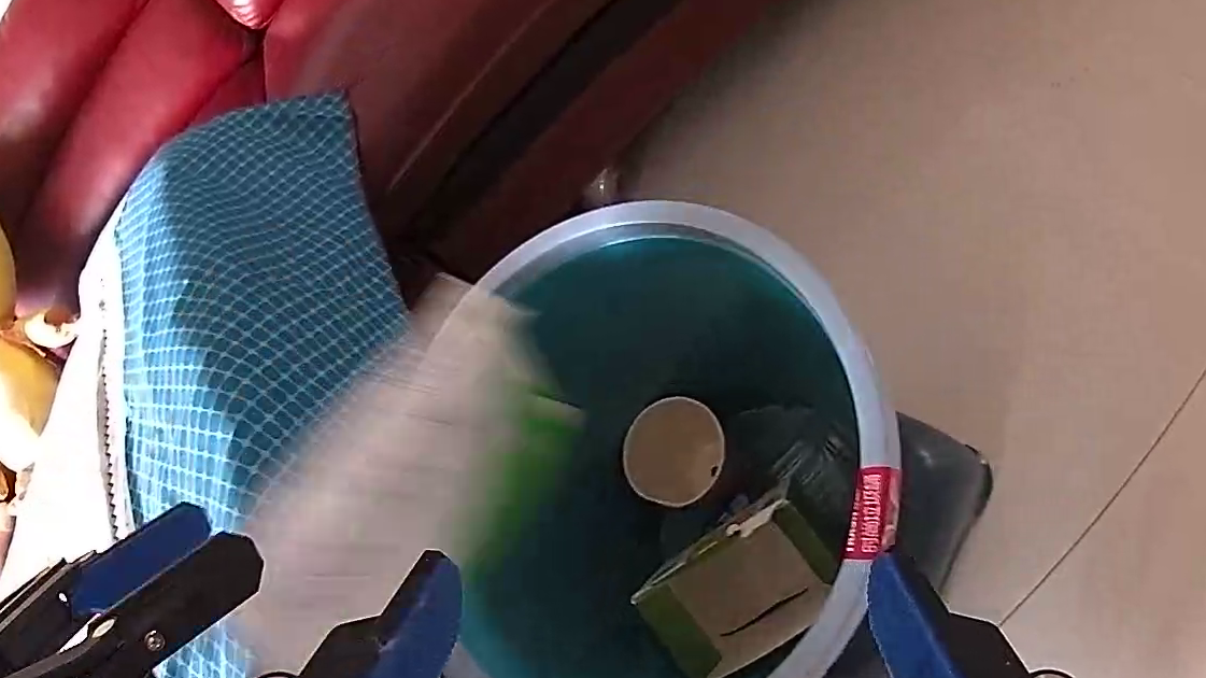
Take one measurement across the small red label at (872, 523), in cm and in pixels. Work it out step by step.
Real size ≈ 3.2 cm
Endpoints: (866, 563), (882, 465)
Size in the image = √((882 − 866)² + (563 − 465)²) = 99 px
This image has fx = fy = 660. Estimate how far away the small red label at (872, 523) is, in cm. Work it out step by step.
Distance = focal length × real size ÷ size in the image = 660 × 3.2 ÷ 99 = 21.3 cm
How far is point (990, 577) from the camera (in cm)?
55.2
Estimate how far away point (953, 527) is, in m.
0.515
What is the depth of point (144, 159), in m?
0.781
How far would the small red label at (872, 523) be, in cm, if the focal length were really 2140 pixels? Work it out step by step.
Distance = focal length × real size ÷ size in the image = 2140 × 3.2 ÷ 99 = 69.2 cm
